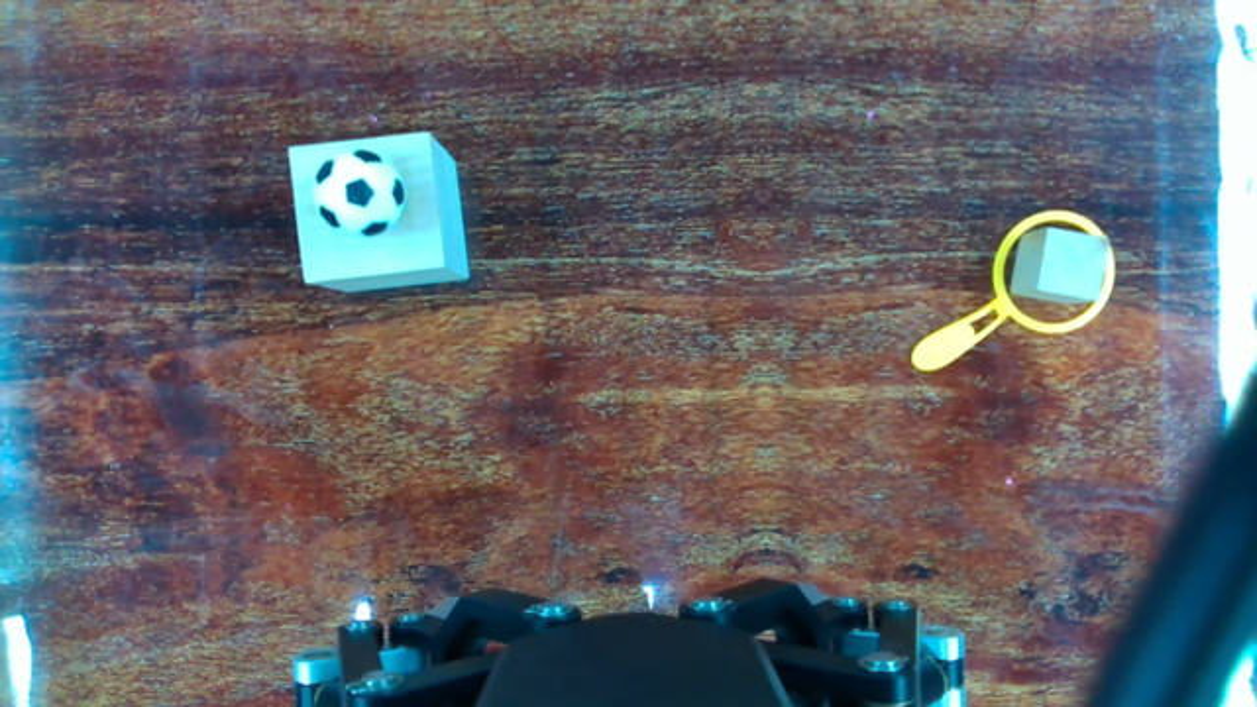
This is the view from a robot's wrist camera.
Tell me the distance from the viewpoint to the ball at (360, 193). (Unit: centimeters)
35.0 cm
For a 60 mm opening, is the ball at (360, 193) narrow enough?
yes
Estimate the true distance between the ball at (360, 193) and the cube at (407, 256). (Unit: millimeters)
40 mm
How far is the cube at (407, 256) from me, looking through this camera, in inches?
15.1 in
